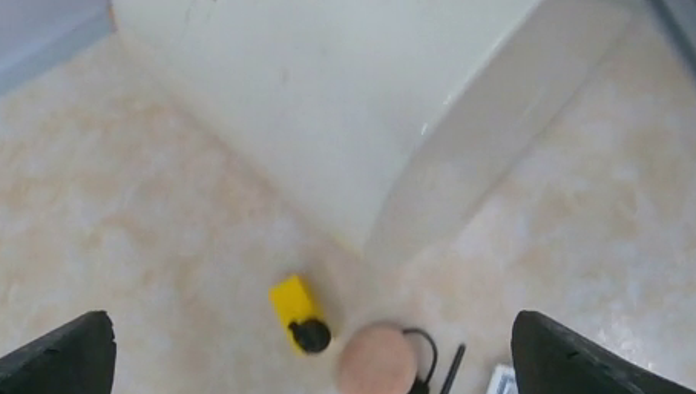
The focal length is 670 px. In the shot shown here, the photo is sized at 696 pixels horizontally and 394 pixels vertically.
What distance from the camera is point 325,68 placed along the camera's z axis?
0.826 feet

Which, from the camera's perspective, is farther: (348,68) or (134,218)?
(134,218)

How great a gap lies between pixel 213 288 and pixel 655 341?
30.8cm

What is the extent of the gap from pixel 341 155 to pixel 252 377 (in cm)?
26.9

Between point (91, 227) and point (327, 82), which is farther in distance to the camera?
point (91, 227)

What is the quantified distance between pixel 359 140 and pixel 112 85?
1.193 feet

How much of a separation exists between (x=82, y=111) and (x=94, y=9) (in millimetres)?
92

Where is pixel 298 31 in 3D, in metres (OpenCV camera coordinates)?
(-0.019, -0.062, 0.254)

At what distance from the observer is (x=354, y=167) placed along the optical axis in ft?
0.855

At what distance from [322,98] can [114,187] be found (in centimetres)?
32.8

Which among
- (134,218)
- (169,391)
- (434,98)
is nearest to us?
(434,98)

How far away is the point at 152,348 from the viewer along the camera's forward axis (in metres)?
0.497

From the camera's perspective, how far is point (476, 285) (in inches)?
17.93

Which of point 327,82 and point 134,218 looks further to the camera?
point 134,218

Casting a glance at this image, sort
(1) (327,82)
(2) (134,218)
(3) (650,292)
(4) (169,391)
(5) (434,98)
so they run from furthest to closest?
1. (2) (134,218)
2. (4) (169,391)
3. (3) (650,292)
4. (1) (327,82)
5. (5) (434,98)

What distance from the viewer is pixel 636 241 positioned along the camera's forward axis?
0.439 m

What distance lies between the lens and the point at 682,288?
0.427m

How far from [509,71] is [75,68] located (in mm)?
424

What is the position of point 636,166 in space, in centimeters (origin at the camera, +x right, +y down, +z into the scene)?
(19.3, -2.0, 44.8)

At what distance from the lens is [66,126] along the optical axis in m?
0.551

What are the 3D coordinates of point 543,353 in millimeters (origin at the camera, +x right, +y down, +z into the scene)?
(38, 31, 129)

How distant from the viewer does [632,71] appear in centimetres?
46.1

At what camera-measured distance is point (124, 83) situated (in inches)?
21.54
